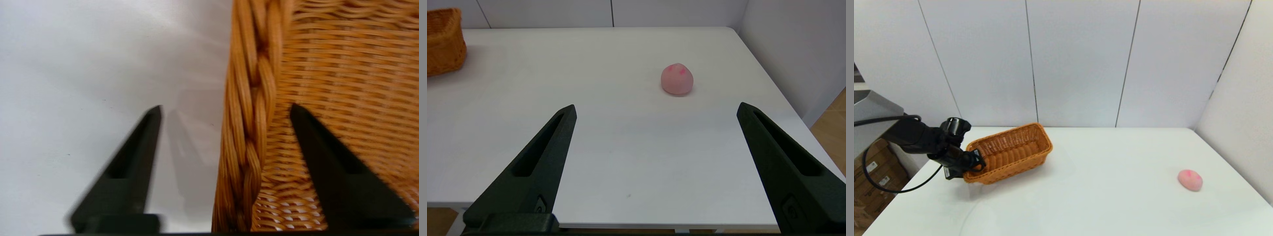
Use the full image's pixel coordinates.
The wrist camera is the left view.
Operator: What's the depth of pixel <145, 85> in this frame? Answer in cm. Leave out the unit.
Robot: 13.1
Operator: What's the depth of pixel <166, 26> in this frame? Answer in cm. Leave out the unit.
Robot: 12.3
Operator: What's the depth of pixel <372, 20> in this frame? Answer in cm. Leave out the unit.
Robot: 14.9
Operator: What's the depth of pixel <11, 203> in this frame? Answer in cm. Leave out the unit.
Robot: 13.5
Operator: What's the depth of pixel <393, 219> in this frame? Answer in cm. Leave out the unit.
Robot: 6.2
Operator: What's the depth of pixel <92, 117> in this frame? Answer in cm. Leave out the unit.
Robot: 13.0
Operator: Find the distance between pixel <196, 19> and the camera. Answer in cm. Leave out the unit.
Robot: 12.6
